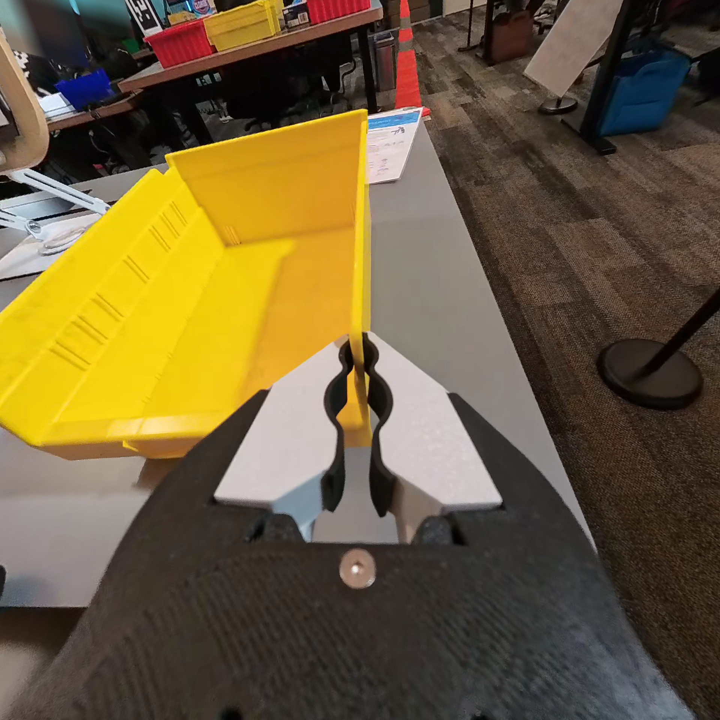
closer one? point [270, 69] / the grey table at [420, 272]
The grey table at [420, 272] is nearer the lens.

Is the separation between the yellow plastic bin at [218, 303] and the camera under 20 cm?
nope

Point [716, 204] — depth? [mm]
Around 1300 mm.

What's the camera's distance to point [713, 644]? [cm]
That's 58.4 cm.

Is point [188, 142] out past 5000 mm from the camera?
nope

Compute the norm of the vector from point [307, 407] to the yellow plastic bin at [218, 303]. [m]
Roughly 0.259 m.

